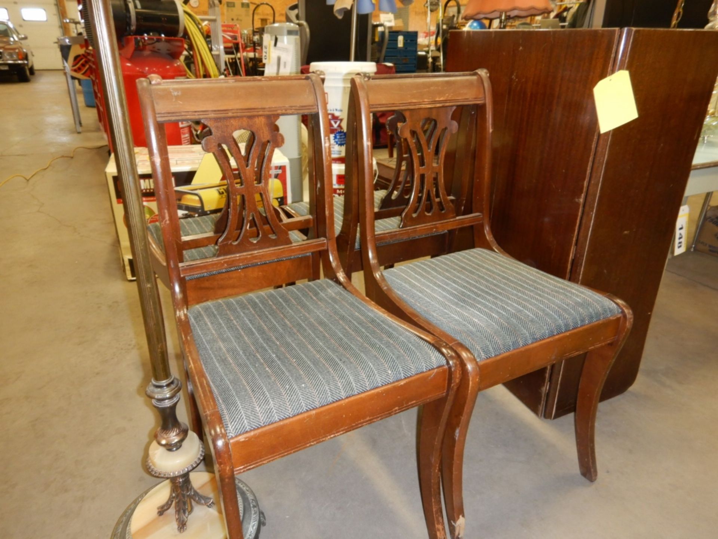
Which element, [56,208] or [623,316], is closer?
[623,316]

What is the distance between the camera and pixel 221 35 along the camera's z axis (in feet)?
9.48

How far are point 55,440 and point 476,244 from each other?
127 cm

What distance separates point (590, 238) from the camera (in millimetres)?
1174

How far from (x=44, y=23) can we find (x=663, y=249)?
45.2ft

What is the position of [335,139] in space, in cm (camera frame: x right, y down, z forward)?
(-11, -59, 223)

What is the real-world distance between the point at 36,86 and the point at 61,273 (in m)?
8.66

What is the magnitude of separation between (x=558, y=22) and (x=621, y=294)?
50.6 inches

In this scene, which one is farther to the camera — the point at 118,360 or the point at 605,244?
the point at 118,360

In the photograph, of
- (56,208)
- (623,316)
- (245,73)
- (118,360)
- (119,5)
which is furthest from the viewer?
(245,73)

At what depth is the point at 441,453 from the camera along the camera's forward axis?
1040 millimetres

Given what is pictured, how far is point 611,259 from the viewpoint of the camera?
1.25 metres

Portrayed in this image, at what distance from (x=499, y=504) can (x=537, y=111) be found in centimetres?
95

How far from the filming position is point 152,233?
4.22ft

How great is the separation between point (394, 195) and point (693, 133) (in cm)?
75

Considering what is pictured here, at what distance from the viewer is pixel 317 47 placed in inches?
136

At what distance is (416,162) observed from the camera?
119 centimetres

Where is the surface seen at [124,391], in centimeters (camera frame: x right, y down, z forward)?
(-73, 38, 153)

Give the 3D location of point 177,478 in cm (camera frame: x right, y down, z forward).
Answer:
(-37, 43, 100)

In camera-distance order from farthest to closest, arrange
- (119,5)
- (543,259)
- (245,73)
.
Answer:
1. (245,73)
2. (119,5)
3. (543,259)

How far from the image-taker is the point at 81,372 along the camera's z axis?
161 cm

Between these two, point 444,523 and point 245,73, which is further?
point 245,73

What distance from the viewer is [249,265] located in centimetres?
110
